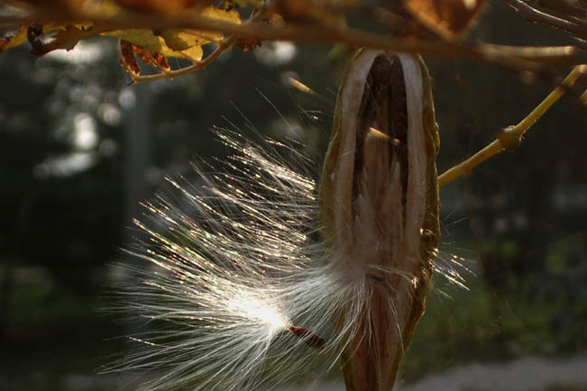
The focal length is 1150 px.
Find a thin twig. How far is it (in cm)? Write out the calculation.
Position in the image: (513, 131)
Edges: (441, 186), (583, 71)
Size in the image = √((583 - 441)² + (186 - 71)²) = 183 px
True size ≈ 4.0 cm
Distance = focal length × true size / size in the image = 1150 × 4.0 / 183 = 25.1 cm
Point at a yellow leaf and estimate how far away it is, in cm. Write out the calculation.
Position in the image: (154, 43)
Edges: (101, 32), (201, 57)
Size in the image = √((201 - 101)² + (57 - 32)²) = 103 px
True size ≈ 2.3 cm
Distance = focal length × true size / size in the image = 1150 × 2.3 / 103 = 25.7 cm
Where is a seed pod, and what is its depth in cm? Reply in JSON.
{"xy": [380, 226], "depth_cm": 24.3}
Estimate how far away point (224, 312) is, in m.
0.268
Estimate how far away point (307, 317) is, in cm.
26.3
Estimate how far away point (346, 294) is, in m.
0.251
